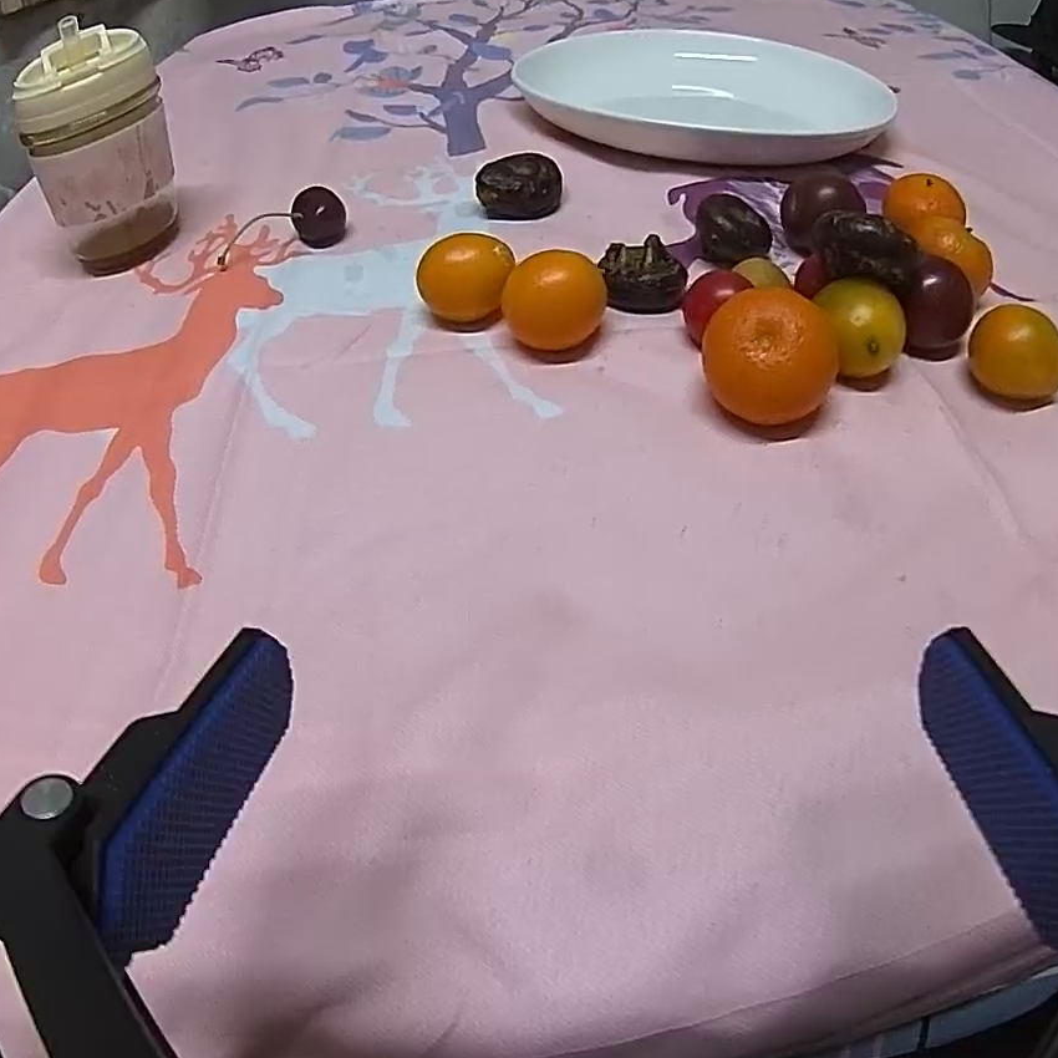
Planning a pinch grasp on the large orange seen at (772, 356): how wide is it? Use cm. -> 4.4
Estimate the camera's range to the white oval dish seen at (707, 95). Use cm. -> 51.9
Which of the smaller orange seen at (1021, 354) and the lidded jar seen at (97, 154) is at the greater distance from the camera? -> lidded jar
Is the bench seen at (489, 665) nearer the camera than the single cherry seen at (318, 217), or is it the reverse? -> bench
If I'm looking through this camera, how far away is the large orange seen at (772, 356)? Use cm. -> 23.7
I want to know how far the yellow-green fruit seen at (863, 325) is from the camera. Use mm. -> 255
